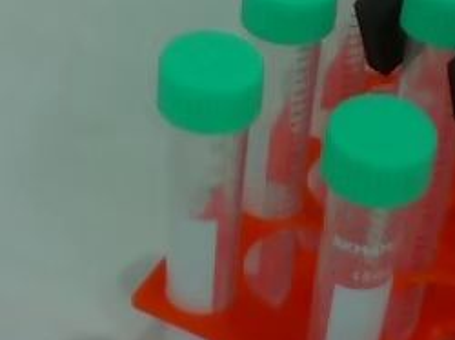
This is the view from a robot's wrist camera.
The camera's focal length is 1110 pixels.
the cap at pixel 383,139 - width = 2.0 centimetres
line length the cap at pixel 383,139 to the test tube at pixel 208,73 = 3.6 centimetres
the test tube at pixel 208,73 camera range = 20.9 centimetres
